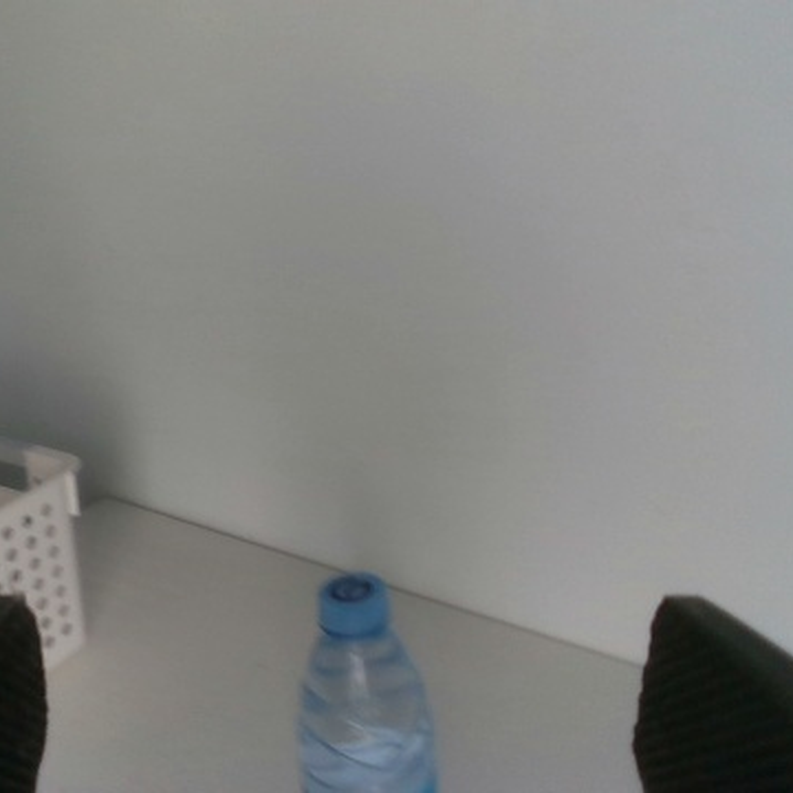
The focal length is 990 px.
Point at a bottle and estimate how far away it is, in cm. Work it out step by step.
Pixel: (364, 719)
Endpoints: (302, 682), (421, 682)
Apparent size = 421 - 302 = 119 px
Real size ≈ 5.4 cm
Distance from the camera = focal length * real size / apparent size = 990 * 5.4 / 119 = 44.9 cm
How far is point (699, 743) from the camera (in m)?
0.103
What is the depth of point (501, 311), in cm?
57.1
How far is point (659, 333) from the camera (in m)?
0.521
